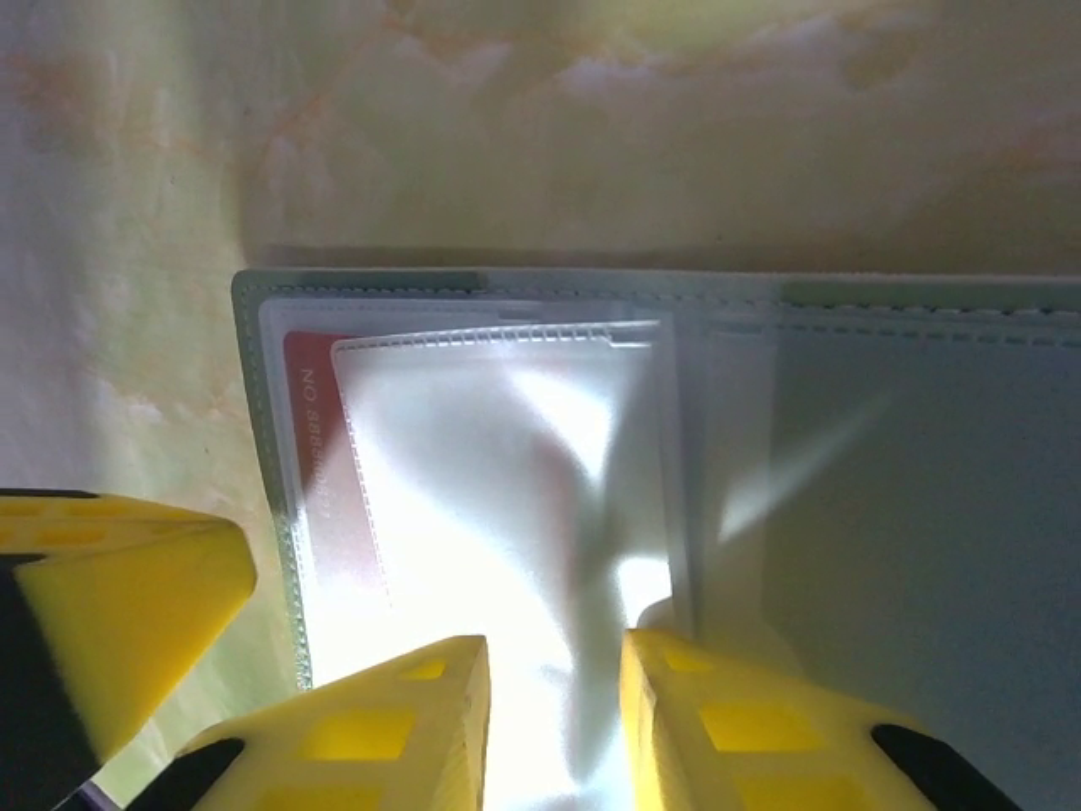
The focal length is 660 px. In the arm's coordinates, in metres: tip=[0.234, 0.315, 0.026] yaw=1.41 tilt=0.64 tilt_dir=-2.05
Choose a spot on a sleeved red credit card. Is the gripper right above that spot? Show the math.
Sleeved red credit card: at (331, 511)
Going straight down, the gripper lands at: (584, 639)
Error right in the image ≈ -0.048 m
Error up in the image ≈ 0.014 m
Image right, in the arm's axes = (cos(yaw), sin(yaw)) = (cos(1.41), sin(1.41)) = (0.160, 0.987)
Image up, in the arm's axes = (-sin(yaw), cos(yaw)) = (-0.987, 0.160)
Move = error right * image right + error up * image up = -0.048 * (0.160, 0.987) + 0.014 * (-0.987, 0.160) = (-0.021, -0.045) m
Target = tip + move = (0.234, 0.315) + (-0.021, -0.045) = (0.213, 0.270) m
Distance to move = sqrt((-0.021)^2 + (-0.045)^2) = 0.050 m
Lined up (within 0.02 m)? 0.050 >= 0.02, so no
